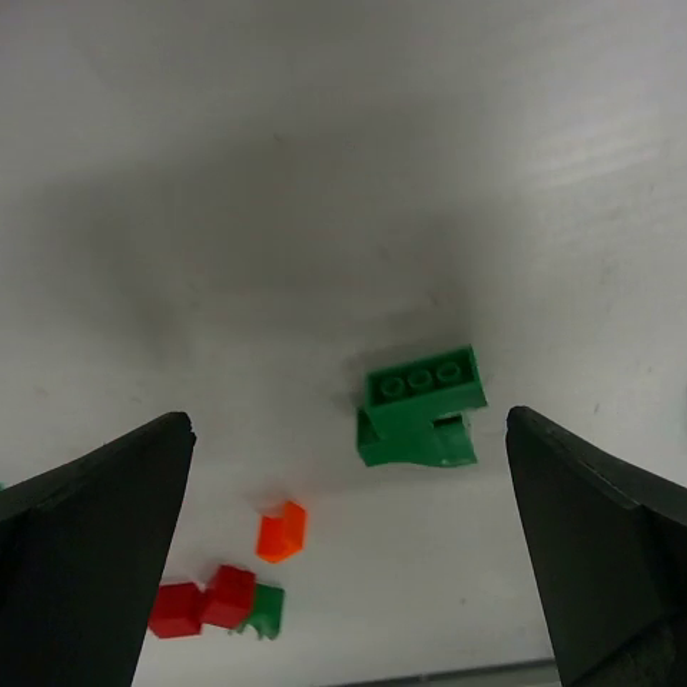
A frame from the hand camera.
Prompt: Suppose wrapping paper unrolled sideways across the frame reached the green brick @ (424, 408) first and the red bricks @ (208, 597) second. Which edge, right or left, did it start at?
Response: right

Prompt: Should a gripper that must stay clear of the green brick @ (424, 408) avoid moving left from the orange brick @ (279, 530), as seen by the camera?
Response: no

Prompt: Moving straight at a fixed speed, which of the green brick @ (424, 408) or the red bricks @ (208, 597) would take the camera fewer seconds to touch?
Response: the green brick

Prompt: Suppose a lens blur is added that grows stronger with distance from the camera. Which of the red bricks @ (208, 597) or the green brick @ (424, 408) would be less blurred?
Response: the green brick

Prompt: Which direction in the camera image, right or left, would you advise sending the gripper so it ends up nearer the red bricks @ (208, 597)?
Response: left

